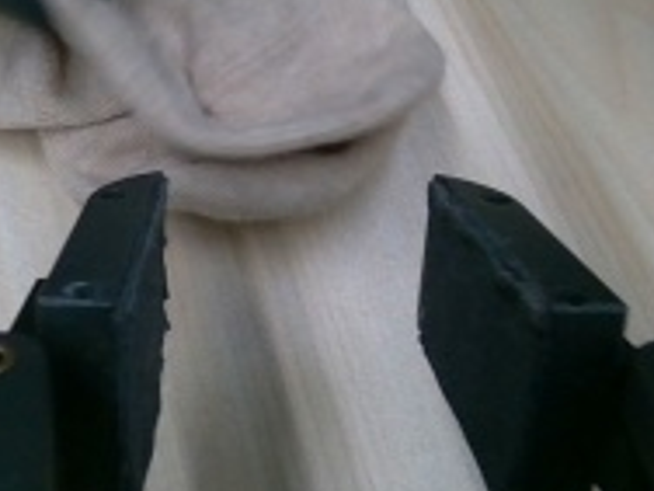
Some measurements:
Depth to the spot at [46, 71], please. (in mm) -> 126 millimeters
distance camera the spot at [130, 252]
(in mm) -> 74 millimeters
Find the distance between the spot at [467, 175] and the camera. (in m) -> 0.154 meters
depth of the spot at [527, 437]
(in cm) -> 7.6 centimeters
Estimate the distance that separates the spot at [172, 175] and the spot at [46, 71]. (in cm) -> 3.3 centimeters
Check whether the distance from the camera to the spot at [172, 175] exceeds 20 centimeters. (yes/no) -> no
